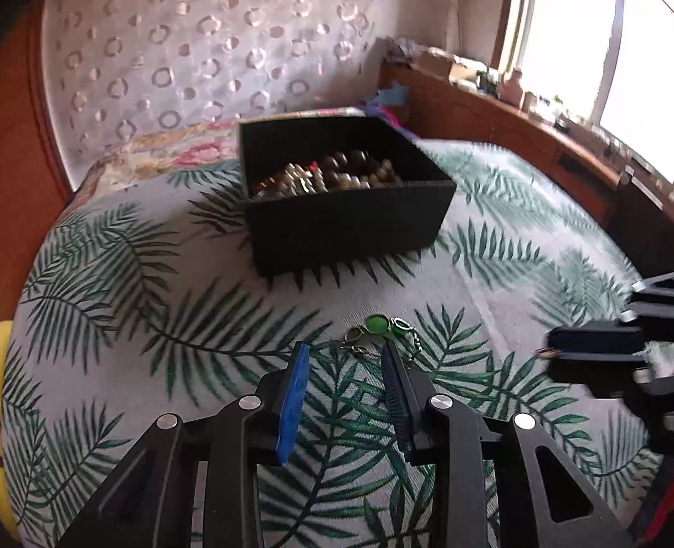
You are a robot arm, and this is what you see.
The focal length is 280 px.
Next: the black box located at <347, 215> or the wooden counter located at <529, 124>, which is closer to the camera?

the black box

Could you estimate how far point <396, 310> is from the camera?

about 16.0 cm

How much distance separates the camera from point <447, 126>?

about 143.0 cm

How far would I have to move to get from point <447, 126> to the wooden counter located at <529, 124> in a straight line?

about 56.4 cm

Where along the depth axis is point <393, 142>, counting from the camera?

about 21.3 cm

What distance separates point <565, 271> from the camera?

about 19.7 cm

